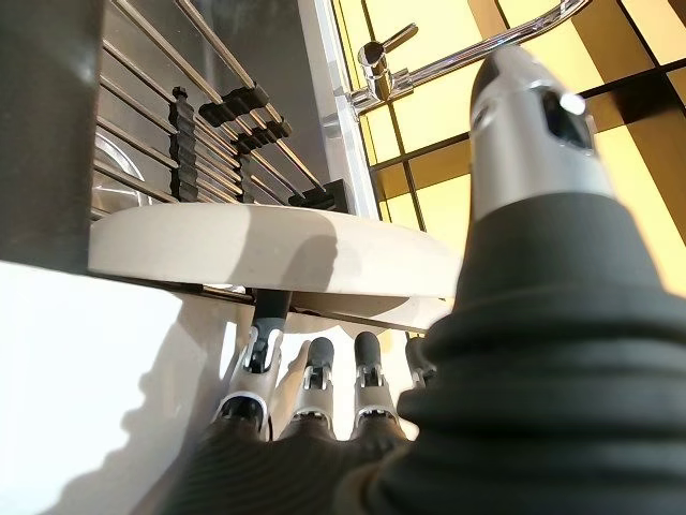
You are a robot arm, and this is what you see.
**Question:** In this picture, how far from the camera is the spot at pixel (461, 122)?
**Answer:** That's 56.4 centimetres.

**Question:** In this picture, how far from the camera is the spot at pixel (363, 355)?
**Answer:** That's 13.5 centimetres.

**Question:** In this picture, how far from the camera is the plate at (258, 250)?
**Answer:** That's 8.3 centimetres.

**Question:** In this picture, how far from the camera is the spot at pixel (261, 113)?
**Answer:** That's 32.3 centimetres.

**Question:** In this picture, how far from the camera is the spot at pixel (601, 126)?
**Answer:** That's 54.9 centimetres.

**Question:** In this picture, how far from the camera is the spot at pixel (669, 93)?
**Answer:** That's 48.7 centimetres.

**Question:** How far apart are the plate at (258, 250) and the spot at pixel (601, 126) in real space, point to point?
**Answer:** Estimated: 68.8 centimetres.

